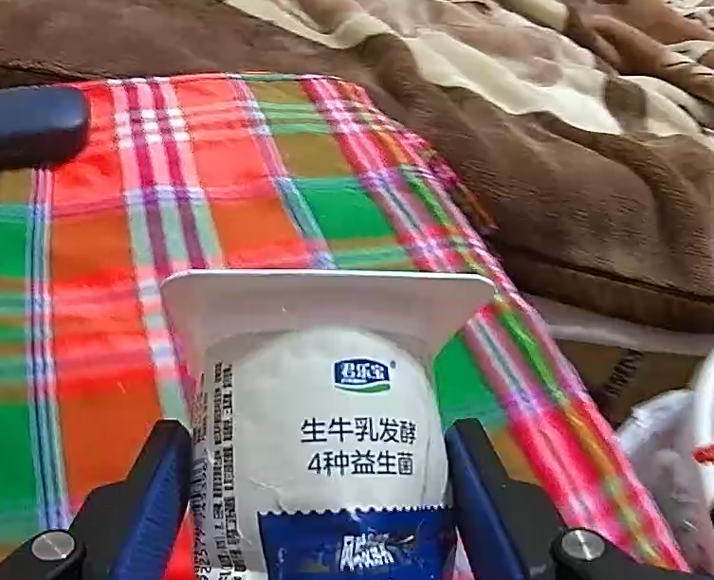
[request] How far does pixel (83, 88) lie from the point of view of this shot in mm? Format: JSON
[reply] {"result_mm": 344}
[request] At what distance from the camera does pixel (301, 54) appear in mm? Format: JSON
[reply] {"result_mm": 524}
[request] distance from pixel (301, 54) to pixel (183, 80) in mm? Format: JSON
[reply] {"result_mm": 182}
[request] How far into the scene is pixel (55, 497), counting from the camera in mm? Format: JSON
[reply] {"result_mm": 175}
[request] Is pixel (649, 459) farther from the camera than pixel (183, 80), or is it the other way around? Format: JSON
[reply] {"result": "pixel (183, 80)"}
[request] Which object has the greater depth, pixel (82, 131) or pixel (20, 263)? Format: JSON
[reply] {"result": "pixel (82, 131)"}
